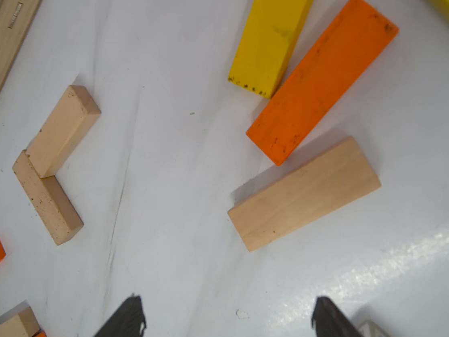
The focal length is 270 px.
length the plain wooden block @ (337, 176) please
Reply in plain English.
The maximum extent of the plain wooden block @ (337, 176) is roughly 8.8 cm.
how wide the orange block @ (359, 34) is? Reply in plain English.
From the image, the width of the orange block @ (359, 34) is estimated at 2.8 cm.
Q: distance between the plain wooden block @ (337, 176) and the orange block @ (359, 34)? Reply in plain English.
As the crow flies, the plain wooden block @ (337, 176) to the orange block @ (359, 34) is 7.0 cm.
